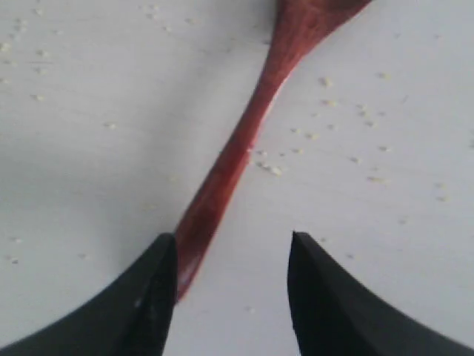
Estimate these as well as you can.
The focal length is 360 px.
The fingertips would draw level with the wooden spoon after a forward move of 4.7 cm.
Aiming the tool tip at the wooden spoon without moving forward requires 2.8 cm right and 7.3 cm up.
